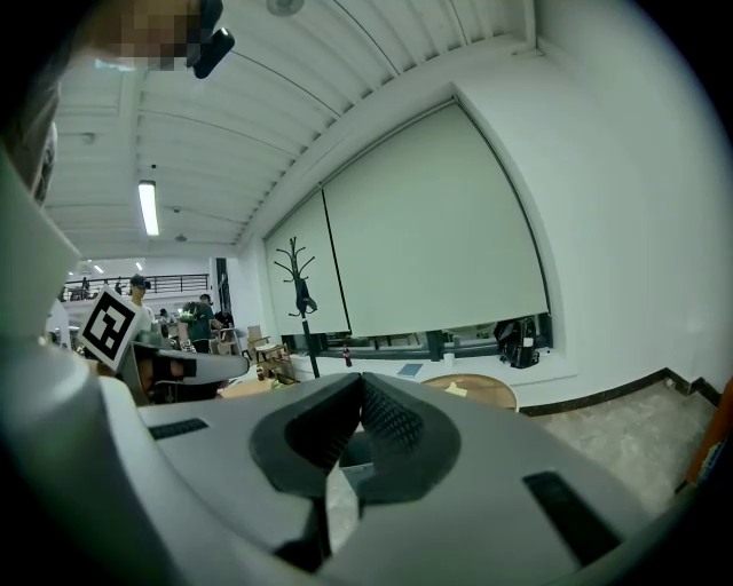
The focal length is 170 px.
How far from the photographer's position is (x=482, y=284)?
109.4 cm

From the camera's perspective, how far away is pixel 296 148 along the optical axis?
1.658 meters

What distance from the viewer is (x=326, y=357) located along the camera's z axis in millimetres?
2258

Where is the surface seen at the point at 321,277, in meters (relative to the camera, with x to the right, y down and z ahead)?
(-0.518, -0.162, 2.073)

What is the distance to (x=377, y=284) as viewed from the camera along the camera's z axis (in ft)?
5.297

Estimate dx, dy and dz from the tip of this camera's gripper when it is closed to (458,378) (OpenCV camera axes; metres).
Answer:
(0.595, 0.490, 0.824)

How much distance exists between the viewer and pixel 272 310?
2.946 meters

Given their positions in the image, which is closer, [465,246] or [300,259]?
[465,246]

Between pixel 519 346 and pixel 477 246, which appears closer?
pixel 519 346

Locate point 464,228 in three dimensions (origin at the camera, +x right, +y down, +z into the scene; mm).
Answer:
(742, -461, 1134)

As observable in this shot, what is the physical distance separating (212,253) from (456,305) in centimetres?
449.2

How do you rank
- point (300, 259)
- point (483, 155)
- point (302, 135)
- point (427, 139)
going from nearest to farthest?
point (483, 155), point (427, 139), point (302, 135), point (300, 259)

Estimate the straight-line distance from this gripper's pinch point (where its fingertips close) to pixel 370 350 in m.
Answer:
2.031

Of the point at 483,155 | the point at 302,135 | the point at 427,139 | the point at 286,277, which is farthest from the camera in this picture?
the point at 286,277

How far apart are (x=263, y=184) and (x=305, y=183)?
72.4 cm

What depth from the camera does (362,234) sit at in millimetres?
1671

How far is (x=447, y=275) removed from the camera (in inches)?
48.78

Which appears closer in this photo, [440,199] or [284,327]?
[440,199]

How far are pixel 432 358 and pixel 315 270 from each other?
164.3cm

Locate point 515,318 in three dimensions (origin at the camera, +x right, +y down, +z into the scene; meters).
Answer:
(1.066, 0.196, 0.979)

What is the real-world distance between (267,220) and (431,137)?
2.608 m

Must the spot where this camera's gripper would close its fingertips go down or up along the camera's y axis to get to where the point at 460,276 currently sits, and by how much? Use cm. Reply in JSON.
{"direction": "up", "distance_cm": 16.0}

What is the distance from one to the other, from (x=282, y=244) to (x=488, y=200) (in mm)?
2724

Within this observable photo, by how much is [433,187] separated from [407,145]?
1.748 feet

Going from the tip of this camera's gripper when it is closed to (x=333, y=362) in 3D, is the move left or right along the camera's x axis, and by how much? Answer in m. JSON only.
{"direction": "left", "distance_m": 0.360}

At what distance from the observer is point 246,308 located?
3.342 metres

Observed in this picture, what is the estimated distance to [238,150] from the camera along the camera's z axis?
54.18 inches
